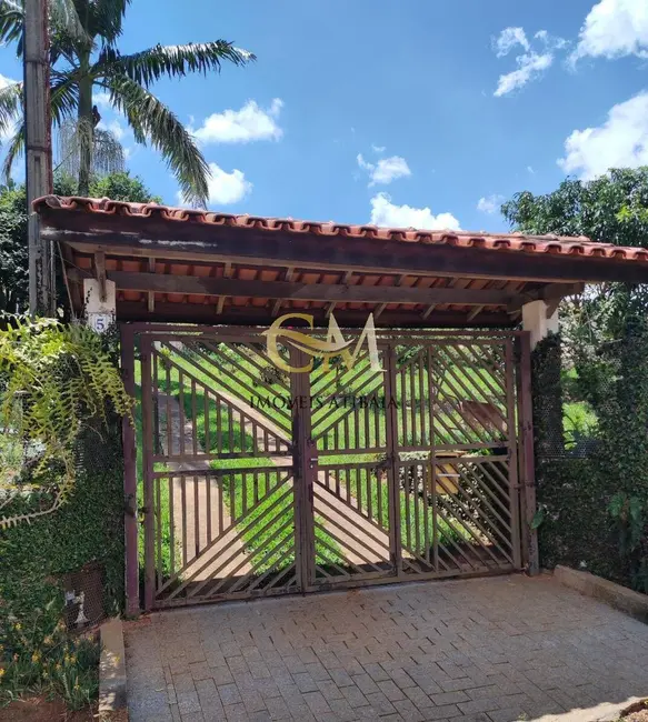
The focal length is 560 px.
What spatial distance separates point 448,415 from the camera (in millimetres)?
5809

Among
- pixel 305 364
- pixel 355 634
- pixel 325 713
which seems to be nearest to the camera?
pixel 325 713

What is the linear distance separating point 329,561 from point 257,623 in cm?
93

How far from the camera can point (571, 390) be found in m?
5.46

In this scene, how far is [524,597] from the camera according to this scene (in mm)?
4977

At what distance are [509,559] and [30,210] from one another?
5384mm

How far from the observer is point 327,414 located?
17.2 feet

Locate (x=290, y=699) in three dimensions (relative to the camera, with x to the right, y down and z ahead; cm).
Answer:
(-20, 204, 336)

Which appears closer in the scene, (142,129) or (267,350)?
(267,350)

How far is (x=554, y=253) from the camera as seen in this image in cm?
425

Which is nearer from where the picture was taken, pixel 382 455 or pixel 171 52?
pixel 382 455

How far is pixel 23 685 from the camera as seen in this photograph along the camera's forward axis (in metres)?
3.38

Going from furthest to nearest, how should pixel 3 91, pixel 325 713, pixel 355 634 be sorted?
pixel 3 91, pixel 355 634, pixel 325 713

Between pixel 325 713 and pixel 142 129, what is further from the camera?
pixel 142 129

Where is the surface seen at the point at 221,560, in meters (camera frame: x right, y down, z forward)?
(-1.15, 2.24, 6.27)

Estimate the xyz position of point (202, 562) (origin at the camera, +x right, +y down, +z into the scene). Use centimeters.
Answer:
(-136, 226, 625)

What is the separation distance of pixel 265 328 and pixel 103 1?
11.9 m

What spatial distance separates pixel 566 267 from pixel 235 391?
296 cm

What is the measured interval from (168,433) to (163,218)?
6.13 ft

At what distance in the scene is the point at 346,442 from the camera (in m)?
5.20

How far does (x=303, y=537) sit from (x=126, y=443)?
69.0 inches

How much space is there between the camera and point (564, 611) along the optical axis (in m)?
4.65

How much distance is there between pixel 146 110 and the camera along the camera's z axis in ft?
40.4
